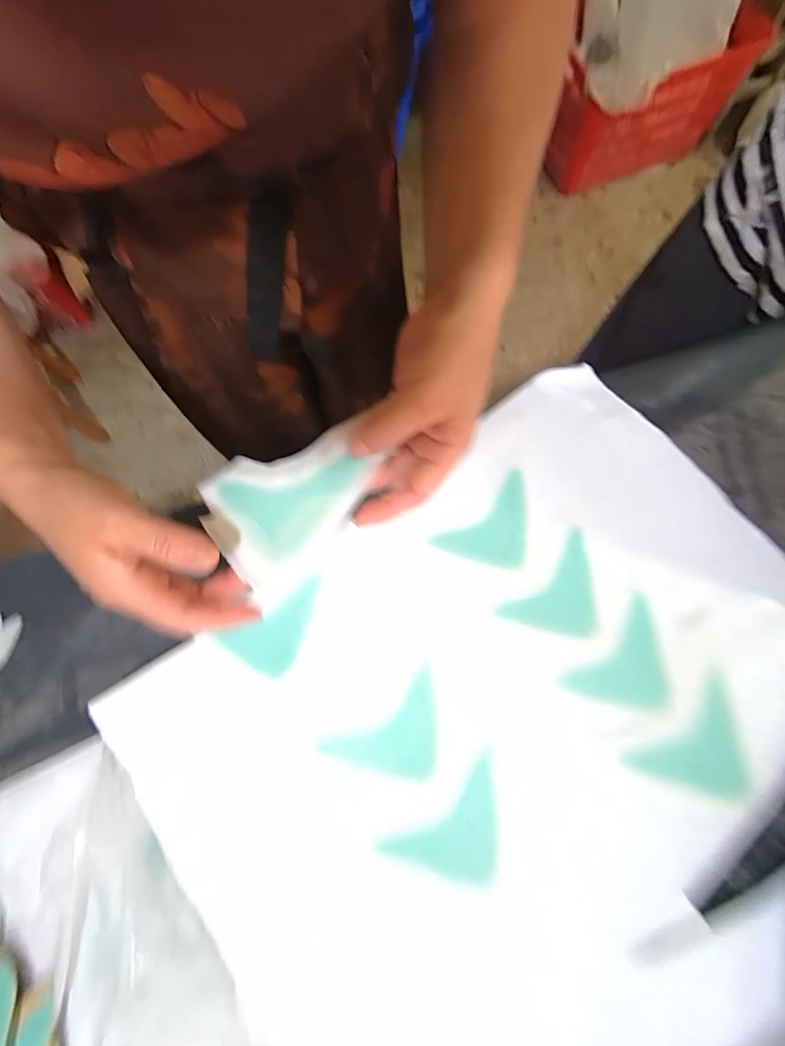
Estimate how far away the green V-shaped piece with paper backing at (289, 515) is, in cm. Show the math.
Edge pixels: (229, 564), (380, 455)
Real size ≈ 12.5 cm
Size in the image = √((380 - 229)² + (564 - 455)²) = 186 px
Focal length ≈ 400 px
Depth = focal length × real size / size in the image = 400 × 12.5 / 186 = 26.9 cm
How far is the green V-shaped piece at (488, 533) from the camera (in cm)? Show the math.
Edge pixels: (513, 468), (512, 568)
Real size ≈ 9.6 cm
Size in the image = √((513 - 512)² + (568 - 468)²) = 100 px
Depth = focal length × real size / size in the image = 400 × 9.6 / 100 = 38.4 cm
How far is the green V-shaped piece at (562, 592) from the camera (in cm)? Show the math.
Edge pixels: (574, 529), (574, 636)
Real size ≈ 9.8 cm
Size in the image = 636 - 529 = 107 px
Depth = focal length × real size / size in the image = 400 × 9.8 / 107 = 36.6 cm
